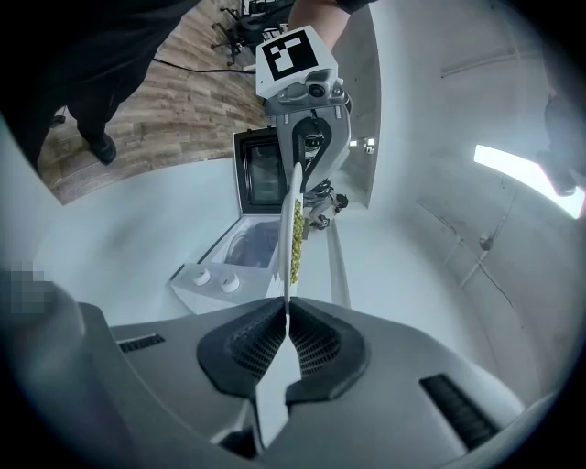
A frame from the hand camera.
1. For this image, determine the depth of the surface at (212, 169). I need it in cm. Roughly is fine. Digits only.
41
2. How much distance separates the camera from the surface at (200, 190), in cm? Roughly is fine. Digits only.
38
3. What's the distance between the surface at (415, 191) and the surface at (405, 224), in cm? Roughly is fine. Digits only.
68
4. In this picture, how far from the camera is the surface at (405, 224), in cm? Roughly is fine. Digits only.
226
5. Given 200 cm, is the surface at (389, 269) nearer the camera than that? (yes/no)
yes
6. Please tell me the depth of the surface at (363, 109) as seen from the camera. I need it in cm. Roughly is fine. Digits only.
381
